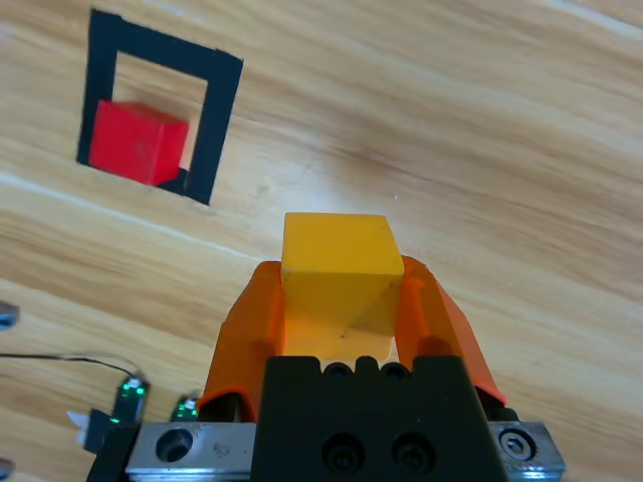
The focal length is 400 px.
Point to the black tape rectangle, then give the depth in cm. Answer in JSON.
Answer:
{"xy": [216, 121], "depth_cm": 26.7}

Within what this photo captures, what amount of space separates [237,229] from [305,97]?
4.14 inches

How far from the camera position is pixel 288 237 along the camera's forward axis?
0.433 feet

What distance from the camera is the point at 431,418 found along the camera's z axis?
0.229 ft

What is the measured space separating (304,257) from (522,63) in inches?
8.24

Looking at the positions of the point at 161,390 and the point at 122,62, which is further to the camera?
the point at 161,390

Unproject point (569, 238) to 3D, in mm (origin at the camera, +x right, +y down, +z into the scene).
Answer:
(175, -8, 275)

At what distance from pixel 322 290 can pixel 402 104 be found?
0.176 m

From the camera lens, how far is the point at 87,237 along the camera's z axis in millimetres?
304

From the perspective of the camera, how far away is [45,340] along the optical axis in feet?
1.120

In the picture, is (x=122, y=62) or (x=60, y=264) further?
(x=60, y=264)

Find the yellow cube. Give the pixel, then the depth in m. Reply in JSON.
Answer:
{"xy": [337, 271], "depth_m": 0.120}

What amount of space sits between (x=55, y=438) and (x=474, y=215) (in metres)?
0.435

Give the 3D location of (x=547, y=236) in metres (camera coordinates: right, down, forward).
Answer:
(0.159, -0.009, 0.276)

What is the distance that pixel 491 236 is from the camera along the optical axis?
279mm

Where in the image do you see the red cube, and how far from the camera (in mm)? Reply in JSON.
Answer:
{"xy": [135, 143], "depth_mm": 235}

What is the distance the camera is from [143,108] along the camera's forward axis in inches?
9.91

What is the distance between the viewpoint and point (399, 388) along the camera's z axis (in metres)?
0.076

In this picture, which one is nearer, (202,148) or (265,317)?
(265,317)

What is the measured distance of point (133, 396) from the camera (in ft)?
1.116
